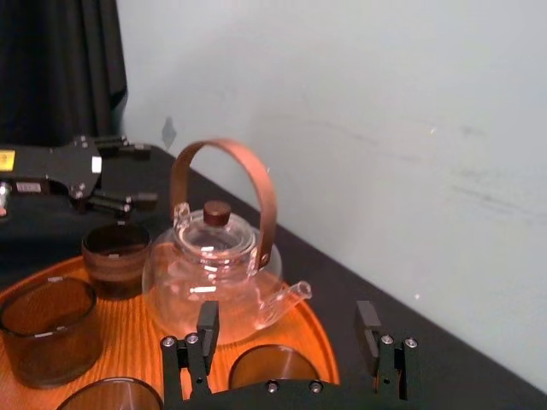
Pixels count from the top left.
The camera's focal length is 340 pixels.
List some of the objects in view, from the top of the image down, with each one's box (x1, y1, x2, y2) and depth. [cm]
1. black curtain: [0, 0, 126, 146], 84.3 cm
2. glass teapot: [143, 139, 312, 344], 30.5 cm
3. brown glass cup: [82, 222, 150, 300], 33.3 cm
4. round wooden tray: [0, 257, 339, 410], 31.8 cm
5. brown glass cup: [0, 277, 103, 388], 30.6 cm

